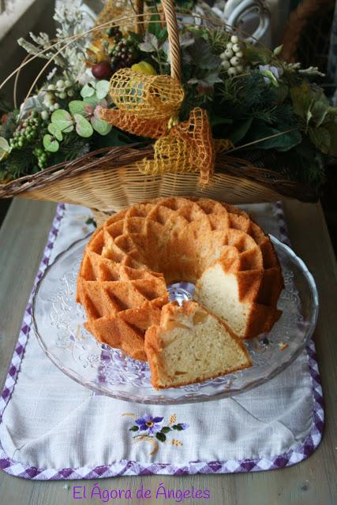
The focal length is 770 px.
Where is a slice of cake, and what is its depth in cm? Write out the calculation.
Position in the image: (192, 347)
Edge pixels: (145, 345), (246, 349)
Span in the image = √((246 - 145)² + (349 - 345)²) = 101 px
True span ≈ 11.2 cm
Depth = focal length · true span / span in the image = 770 · 11.2 / 101 = 85.4 cm
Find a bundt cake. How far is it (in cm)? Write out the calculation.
Position in the image: (174, 258)
Edge pixels: (78, 280), (277, 259)
Span in the image = √((277 - 78)² + (280 - 259)²) = 200 px
True span ≈ 24.4 cm
Depth = focal length · true span / span in the image = 770 · 24.4 / 200 = 93.9 cm
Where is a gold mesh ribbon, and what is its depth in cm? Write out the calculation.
Position in the image: (162, 124)
Edge pixels: (114, 73), (212, 174)
Span in the image = √((212 - 114)² + (174 - 73)²) = 141 px
True span ≈ 17.1 cm
Depth = focal length · true span / span in the image = 770 · 17.1 / 141 = 93.4 cm
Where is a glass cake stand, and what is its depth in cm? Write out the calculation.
Position in the image: (134, 372)
Edge pixels: (37, 336), (312, 334)
Span in the image = √((312 - 37)² + (336 - 334)²) = 275 px
True span ≈ 32.3 cm
Depth = focal length · true span / span in the image = 770 · 32.3 / 275 = 90.4 cm
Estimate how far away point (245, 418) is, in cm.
89.2
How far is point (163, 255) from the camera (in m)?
1.005
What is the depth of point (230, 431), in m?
0.881
